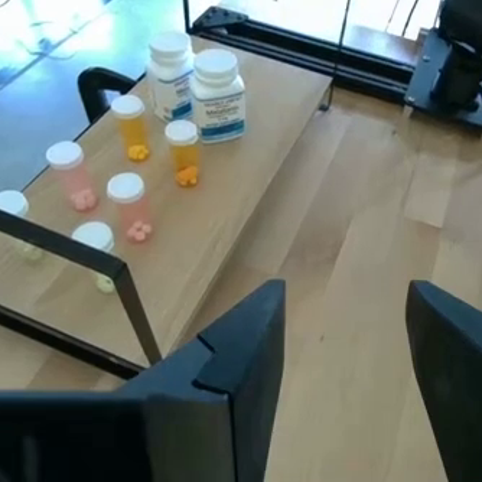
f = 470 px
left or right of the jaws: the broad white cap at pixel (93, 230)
left
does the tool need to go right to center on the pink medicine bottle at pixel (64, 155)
no
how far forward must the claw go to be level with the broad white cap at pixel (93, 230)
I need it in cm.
20.9 cm
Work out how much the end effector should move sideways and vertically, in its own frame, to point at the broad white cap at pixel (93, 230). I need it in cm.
left by 15.9 cm, down by 5.9 cm
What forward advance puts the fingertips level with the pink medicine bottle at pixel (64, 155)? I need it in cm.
27.0 cm
